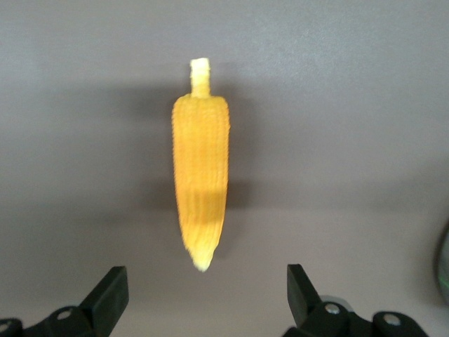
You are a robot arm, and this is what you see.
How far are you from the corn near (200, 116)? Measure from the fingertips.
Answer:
4.5 inches
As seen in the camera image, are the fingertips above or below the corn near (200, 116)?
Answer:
below
